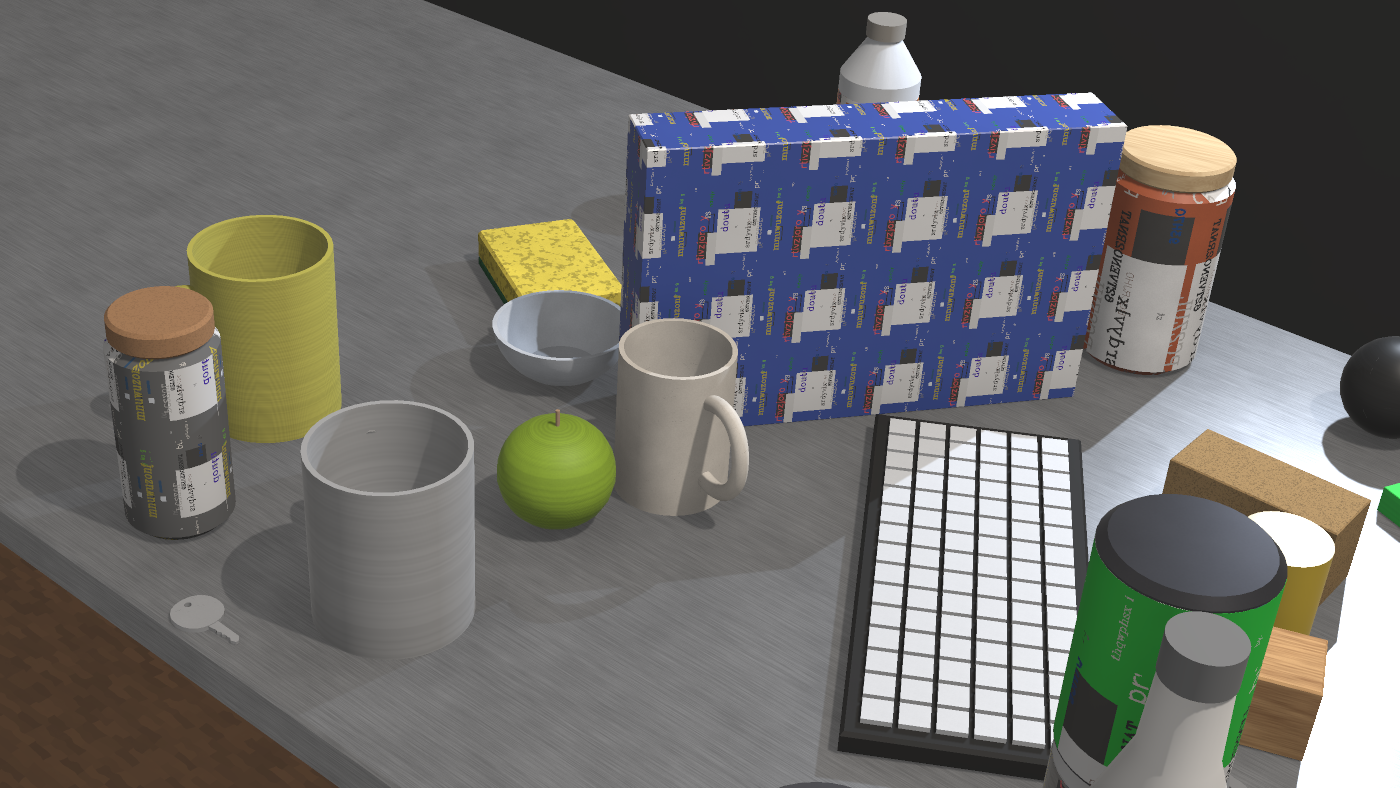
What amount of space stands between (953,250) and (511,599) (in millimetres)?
353

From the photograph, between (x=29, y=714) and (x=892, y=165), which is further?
(x=29, y=714)

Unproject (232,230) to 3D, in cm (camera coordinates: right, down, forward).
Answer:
(-28.7, -10.0, 112.1)

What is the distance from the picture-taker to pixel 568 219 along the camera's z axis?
1335 millimetres

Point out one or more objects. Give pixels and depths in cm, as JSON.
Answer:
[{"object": "box", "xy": [876, 246], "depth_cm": 111.5}, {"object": "key", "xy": [201, 616], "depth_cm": 97.1}]

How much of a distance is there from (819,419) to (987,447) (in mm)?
112

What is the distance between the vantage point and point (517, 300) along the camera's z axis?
1213 mm

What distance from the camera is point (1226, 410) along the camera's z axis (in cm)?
121.6

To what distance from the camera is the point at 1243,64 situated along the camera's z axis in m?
1.422

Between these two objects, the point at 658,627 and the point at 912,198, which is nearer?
the point at 658,627

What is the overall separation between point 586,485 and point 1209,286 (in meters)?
0.467

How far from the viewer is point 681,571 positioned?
1.034 metres

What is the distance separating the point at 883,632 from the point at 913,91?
56.2cm

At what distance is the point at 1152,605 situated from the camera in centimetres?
68.8

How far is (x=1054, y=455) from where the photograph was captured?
44.48 inches

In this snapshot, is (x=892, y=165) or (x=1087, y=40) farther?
(x=1087, y=40)

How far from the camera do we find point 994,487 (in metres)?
1.093

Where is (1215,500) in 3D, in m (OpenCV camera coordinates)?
(0.297, 0.061, 1.051)
